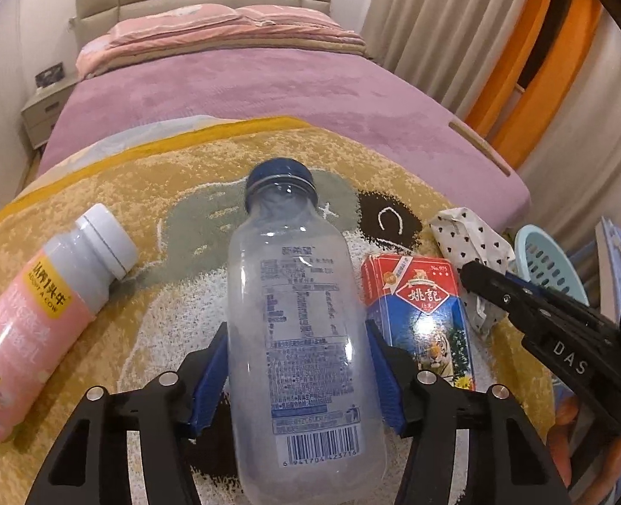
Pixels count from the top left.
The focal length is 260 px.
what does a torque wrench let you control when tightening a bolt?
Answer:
how much torque is applied
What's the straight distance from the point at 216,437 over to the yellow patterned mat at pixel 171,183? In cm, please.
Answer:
15.7 cm
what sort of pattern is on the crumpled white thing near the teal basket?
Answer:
it has small dark spots scattered over white.
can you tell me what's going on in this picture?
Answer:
a gripper is reaching around a clear plastic bottle with a dark blue cap on a patterned surface, with other small items around it and a bed in the background.
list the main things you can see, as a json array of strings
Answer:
["clear plastic bottle", "pink bottle with white cap", "red and blue box", "white spotted item", "teal basket", "black gripper", "bed", "pillows", "nightstand", "curtain"]
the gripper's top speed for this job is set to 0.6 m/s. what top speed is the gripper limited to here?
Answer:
0.6 m/s
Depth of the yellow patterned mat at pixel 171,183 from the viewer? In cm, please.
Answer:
15.9 cm
